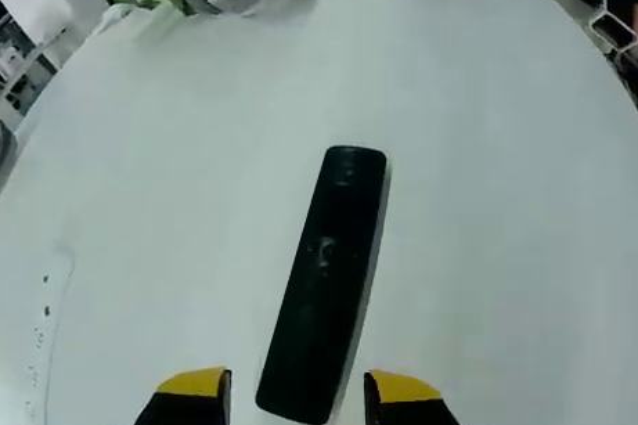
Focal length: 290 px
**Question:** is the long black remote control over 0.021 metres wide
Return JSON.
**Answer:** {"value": true}

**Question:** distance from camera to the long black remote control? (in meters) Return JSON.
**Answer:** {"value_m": 0.135}

